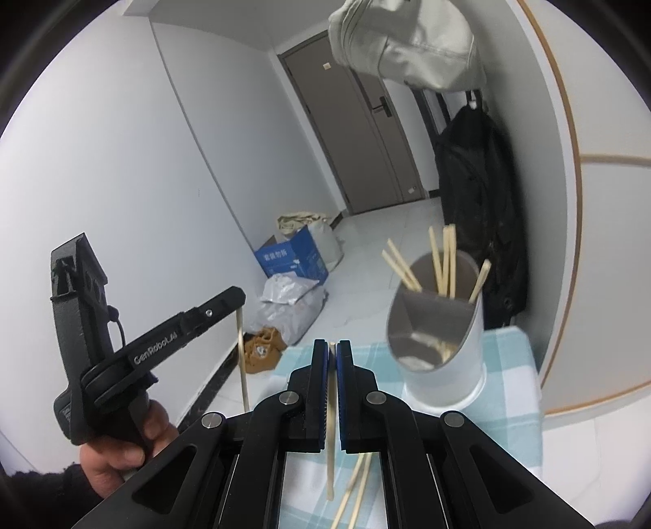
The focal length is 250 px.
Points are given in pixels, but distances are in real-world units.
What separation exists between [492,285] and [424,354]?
0.262 meters

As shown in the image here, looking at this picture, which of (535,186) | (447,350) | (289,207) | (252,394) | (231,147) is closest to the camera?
(447,350)

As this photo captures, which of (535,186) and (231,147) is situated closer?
(535,186)

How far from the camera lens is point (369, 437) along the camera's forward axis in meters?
0.063

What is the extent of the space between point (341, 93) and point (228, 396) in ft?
8.253

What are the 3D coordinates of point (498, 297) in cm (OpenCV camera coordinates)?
(30.4, 2.8, 39.2)

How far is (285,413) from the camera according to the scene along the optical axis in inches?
2.72

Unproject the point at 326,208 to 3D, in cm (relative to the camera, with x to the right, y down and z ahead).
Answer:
(-6.6, -70.8, 234.6)

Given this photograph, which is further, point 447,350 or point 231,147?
point 231,147

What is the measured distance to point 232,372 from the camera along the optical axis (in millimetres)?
1173

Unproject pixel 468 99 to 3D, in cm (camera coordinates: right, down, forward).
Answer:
(25.4, -34.5, 32.8)

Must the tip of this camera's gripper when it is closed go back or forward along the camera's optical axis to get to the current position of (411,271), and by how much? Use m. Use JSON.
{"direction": "forward", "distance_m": 0.161}

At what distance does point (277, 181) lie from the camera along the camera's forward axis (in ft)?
5.699

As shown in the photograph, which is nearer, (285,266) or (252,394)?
(252,394)

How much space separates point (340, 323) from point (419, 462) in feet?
3.800

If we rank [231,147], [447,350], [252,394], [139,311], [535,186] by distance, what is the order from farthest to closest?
[231,147], [252,394], [139,311], [535,186], [447,350]

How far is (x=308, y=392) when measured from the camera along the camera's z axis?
0.082m

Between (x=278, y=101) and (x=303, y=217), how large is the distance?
1.303 m

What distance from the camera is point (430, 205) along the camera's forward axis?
79.96 inches

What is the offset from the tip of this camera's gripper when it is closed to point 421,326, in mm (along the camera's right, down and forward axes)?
(101, 16, 149)

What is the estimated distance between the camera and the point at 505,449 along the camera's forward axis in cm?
18.4

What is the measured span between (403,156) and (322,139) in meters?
0.817

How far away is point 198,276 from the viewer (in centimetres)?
111.2

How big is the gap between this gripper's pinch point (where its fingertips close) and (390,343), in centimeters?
16.1

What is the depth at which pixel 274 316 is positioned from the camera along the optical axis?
1.246 metres

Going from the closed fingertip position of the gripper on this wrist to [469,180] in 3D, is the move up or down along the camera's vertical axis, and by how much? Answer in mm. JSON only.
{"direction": "up", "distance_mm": 191}

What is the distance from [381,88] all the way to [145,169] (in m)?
1.987
